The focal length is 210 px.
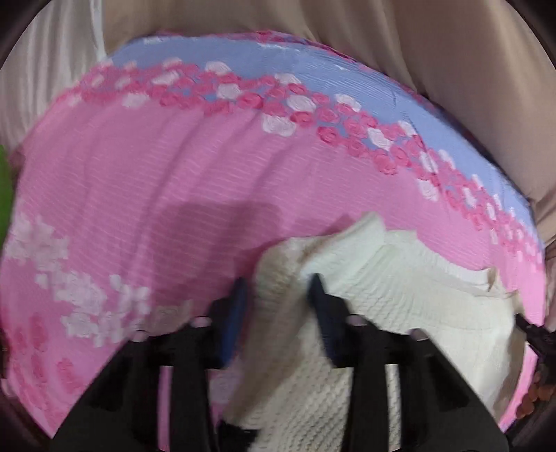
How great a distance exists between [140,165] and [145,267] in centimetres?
10.0

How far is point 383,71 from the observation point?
1.174 feet

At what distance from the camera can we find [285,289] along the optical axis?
0.401 feet

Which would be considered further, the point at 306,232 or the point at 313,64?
the point at 313,64

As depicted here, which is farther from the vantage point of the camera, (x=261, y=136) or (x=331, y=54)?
(x=331, y=54)

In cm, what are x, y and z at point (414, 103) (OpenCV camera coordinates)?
(27.7, -25.4, 31.5)

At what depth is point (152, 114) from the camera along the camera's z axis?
197 millimetres

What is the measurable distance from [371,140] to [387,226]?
11.5 centimetres

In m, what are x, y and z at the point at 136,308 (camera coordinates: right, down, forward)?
(-0.105, 0.060, 0.125)

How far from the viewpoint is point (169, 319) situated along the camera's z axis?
124mm

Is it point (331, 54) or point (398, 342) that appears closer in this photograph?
point (398, 342)

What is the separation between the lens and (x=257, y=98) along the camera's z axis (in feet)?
0.748

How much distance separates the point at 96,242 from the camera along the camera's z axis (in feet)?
0.443

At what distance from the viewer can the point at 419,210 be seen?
20.5 cm

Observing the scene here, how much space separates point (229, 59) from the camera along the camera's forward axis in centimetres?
26.3

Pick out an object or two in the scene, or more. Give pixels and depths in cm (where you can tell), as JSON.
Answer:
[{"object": "cream ribbed knit garment", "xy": [400, 299], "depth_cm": 13.8}, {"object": "lilac band", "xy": [243, 63]}]

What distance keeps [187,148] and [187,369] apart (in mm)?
187

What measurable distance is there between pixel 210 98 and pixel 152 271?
8.13 inches
